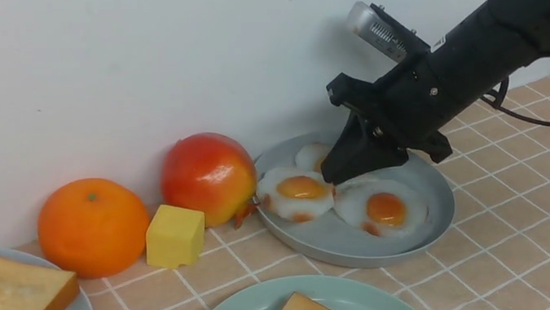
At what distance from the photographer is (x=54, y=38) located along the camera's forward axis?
1.746 ft

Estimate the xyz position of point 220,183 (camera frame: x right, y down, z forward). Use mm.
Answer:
(-44, 23, 601)

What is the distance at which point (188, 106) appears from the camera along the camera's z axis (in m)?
0.63

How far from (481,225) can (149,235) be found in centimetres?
32.7

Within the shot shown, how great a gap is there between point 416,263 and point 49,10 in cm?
36.3

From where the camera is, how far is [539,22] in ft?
1.66

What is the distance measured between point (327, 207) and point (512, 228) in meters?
0.20

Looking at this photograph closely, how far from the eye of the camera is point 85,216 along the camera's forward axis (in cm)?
55.8

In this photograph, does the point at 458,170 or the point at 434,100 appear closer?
the point at 434,100

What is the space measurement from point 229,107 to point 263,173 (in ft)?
0.24

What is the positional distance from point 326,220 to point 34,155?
247 mm

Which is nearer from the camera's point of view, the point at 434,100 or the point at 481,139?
the point at 434,100

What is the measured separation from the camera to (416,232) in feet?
2.15

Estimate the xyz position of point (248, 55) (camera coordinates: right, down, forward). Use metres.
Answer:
(-0.021, -0.084, 0.633)

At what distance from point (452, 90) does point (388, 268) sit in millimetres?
174

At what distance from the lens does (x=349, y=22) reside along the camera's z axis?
0.64 m

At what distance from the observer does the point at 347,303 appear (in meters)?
0.57

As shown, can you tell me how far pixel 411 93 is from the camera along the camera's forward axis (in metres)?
0.58

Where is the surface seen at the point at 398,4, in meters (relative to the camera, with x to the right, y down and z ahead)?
(0.117, -0.143, 0.701)

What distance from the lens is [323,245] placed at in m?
0.64

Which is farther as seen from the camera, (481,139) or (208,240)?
(481,139)
